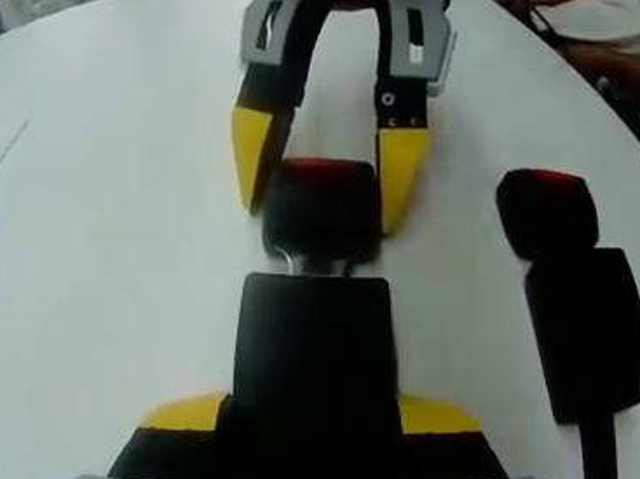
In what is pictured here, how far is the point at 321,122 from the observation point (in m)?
0.23

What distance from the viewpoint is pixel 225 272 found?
15.7cm

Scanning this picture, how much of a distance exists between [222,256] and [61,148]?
6.47 inches

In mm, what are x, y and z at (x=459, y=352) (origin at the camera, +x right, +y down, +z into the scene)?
(57, 46, 137)

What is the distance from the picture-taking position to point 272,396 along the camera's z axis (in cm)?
9.5

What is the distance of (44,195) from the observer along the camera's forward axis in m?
0.18

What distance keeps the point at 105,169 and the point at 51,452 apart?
16.3cm

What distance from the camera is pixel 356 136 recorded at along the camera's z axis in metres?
0.22

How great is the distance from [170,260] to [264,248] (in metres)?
0.04

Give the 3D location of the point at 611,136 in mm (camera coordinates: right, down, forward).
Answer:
(262, -88, 245)

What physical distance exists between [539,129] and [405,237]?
0.17m

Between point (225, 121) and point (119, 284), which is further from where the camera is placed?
point (225, 121)

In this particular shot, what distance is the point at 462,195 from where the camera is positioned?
190 mm

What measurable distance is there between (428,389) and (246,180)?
0.12m

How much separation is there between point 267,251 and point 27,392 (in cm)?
13.1

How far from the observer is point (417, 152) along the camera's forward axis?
149 millimetres

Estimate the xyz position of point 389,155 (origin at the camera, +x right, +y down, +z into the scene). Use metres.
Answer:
(0.030, -0.035, 0.151)

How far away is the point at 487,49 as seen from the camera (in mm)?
325

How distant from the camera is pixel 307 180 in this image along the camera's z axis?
6.08 inches

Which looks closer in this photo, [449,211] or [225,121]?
[449,211]

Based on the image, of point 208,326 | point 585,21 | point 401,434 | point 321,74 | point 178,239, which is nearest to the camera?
point 401,434

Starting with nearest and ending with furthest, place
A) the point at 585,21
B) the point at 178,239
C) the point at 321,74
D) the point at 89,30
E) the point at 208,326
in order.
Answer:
the point at 208,326 < the point at 178,239 < the point at 321,74 < the point at 89,30 < the point at 585,21

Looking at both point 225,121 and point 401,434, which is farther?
point 225,121
